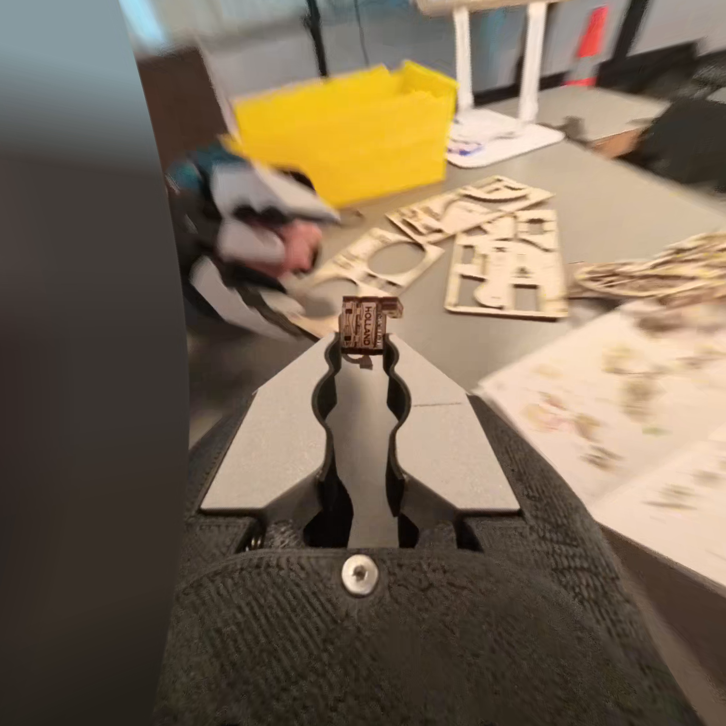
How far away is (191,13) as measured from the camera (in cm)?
186.2

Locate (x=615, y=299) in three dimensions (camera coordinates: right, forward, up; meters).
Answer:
(0.206, 0.249, 0.052)

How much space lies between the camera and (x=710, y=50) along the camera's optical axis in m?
2.486

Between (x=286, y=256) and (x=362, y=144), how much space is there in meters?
0.231

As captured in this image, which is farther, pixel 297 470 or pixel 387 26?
pixel 387 26

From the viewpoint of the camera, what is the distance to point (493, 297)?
0.871ft

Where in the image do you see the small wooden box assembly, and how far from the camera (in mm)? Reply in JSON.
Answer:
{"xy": [365, 328], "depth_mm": 137}

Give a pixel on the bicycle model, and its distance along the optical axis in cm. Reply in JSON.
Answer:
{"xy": [647, 275], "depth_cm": 22.3}

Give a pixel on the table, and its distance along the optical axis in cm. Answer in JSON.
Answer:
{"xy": [612, 220], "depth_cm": 31.3}

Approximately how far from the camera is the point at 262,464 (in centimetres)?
7.3

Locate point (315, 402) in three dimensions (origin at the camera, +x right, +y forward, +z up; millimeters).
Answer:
(-14, 93, -12)

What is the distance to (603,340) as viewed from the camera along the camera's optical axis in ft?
0.678

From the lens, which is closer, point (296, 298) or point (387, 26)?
point (296, 298)

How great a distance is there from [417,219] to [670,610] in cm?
37.0

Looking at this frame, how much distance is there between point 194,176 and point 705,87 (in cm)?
61.4

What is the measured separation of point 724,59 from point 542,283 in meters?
4.178

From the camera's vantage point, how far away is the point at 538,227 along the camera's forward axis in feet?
1.063

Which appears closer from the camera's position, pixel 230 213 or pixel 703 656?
pixel 703 656

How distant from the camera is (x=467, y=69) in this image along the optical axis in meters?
0.496

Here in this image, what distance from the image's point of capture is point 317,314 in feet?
0.949
